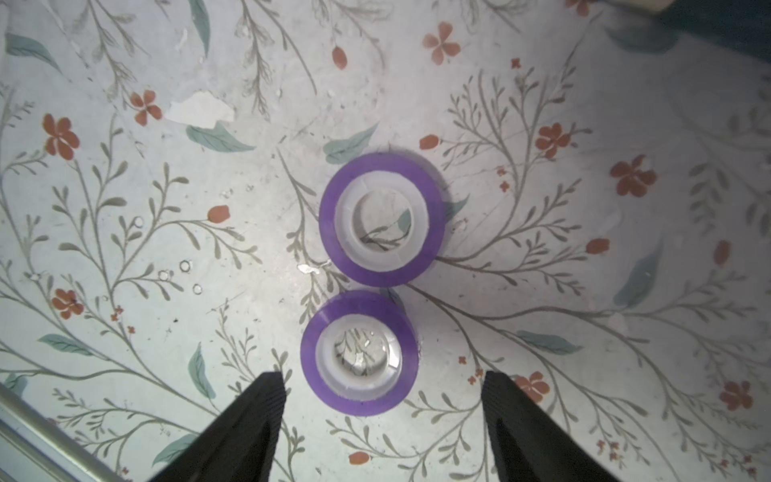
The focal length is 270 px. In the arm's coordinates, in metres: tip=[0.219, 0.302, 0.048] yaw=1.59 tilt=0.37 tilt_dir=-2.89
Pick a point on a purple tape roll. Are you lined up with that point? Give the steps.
Purple tape roll: at (357, 302)
Spot straight below the gripper: (389, 345)
Error right in the picture ~ -0.015 m
Error up in the picture ~ 0.019 m
Picture right, in the arm's axes = (cos(yaw), sin(yaw)) = (cos(1.59), sin(1.59)) = (-0.019, 1.000)
Picture up, in the arm's axes = (-sin(yaw), cos(yaw)) = (-1.000, -0.019)
Move = error right * picture right + error up * picture up = -0.015 * (-0.019, 1.000) + 0.019 * (-1.000, -0.019) = (-0.019, -0.015) m
Goal = tip + move = (0.219, 0.302) + (-0.019, -0.015) = (0.200, 0.287) m
Distance to move = sqrt((-0.019)**2 + (-0.015)**2) = 0.024 m
Lined up (within 0.02 m)? 0.024 >= 0.02, so no
